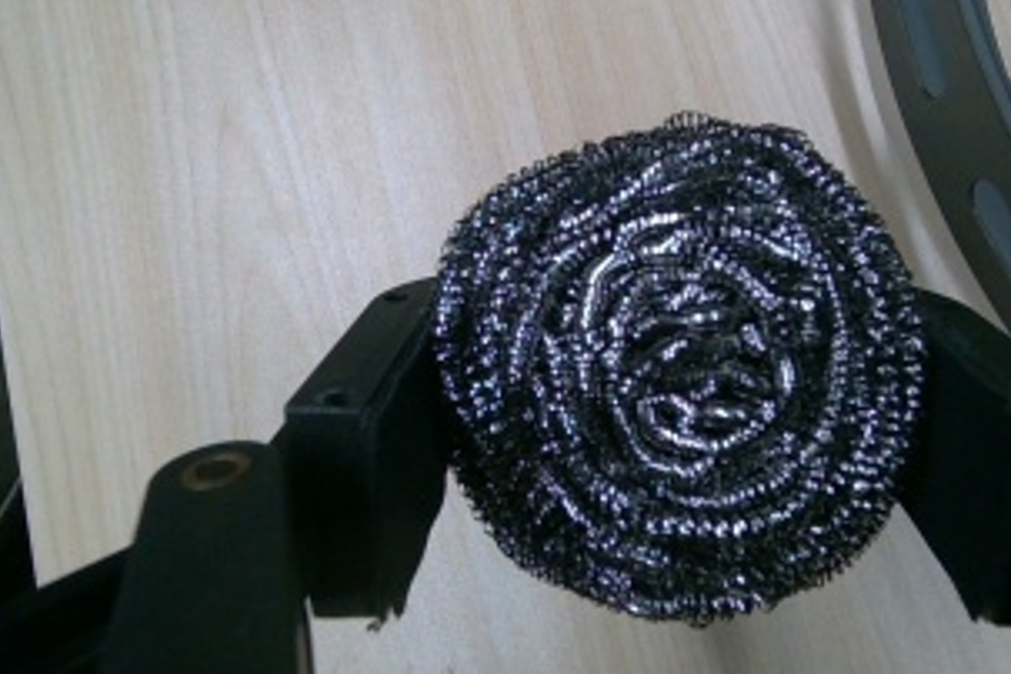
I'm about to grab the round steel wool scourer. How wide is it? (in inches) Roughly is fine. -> 2 in
